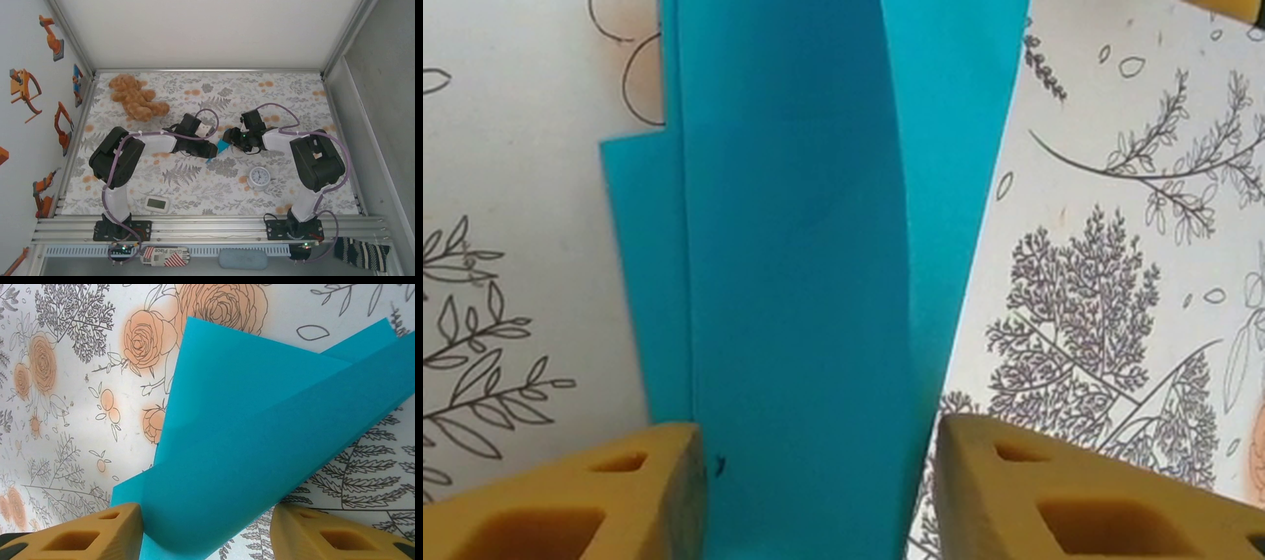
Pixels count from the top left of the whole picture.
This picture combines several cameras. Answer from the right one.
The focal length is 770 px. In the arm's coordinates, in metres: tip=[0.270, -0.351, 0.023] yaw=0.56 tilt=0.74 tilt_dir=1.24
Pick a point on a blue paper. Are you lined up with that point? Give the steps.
Blue paper: pixel (793, 188)
Going straight down, the gripper lands at: (820, 455)
Offset right in the picture ≈ -0.001 m
Offset up in the picture ≈ 0.032 m
Picture right, in the arm's axes = (cos(yaw), sin(yaw)) = (cos(0.56), sin(0.56)) = (0.847, 0.531)
Picture up, in the arm's axes = (-sin(yaw), cos(yaw)) = (-0.531, 0.847)
Move = offset right · picture right + offset up · picture up = -0.001 · (0.847, 0.531) + 0.032 · (-0.531, 0.847) = (-0.018, 0.027) m
New position = tip + move = (0.270, -0.351) + (-0.018, 0.027) = (0.252, -0.324) m
Length of the move = √((-0.018)² + 0.027²) = 0.032 m
Lined up (within 0.02 m)? 0.032 ≥ 0.02, so no
